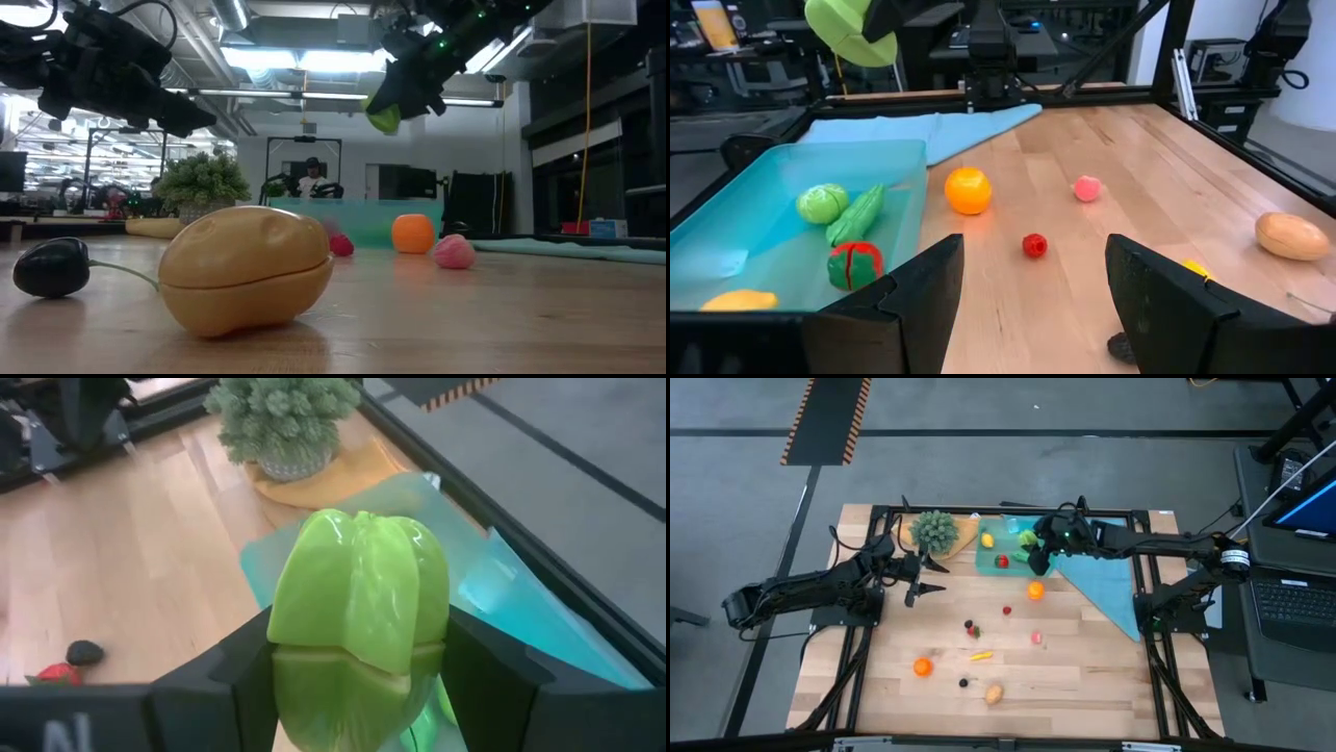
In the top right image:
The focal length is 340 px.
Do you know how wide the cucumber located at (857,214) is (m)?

0.034 metres.

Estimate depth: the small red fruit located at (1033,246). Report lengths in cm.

32.9 centimetres.

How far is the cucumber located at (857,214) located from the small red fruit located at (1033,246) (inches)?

7.3 inches.

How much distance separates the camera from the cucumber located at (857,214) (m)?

0.350 metres.

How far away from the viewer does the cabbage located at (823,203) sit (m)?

0.357 metres.

